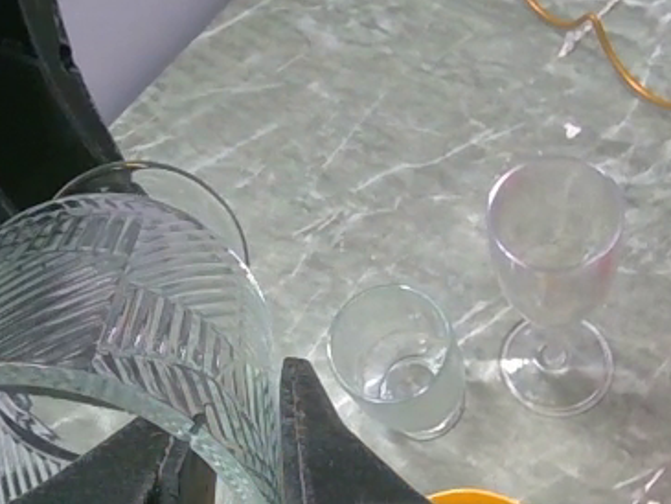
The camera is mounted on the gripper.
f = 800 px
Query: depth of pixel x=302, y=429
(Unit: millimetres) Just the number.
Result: 103
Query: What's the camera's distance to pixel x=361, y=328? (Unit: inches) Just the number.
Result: 21.9
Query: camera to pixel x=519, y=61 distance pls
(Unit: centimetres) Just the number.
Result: 61.8
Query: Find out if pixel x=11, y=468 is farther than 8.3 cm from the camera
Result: yep
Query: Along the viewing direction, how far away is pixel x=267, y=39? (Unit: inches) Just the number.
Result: 27.2
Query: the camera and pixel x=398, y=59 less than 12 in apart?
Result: nope
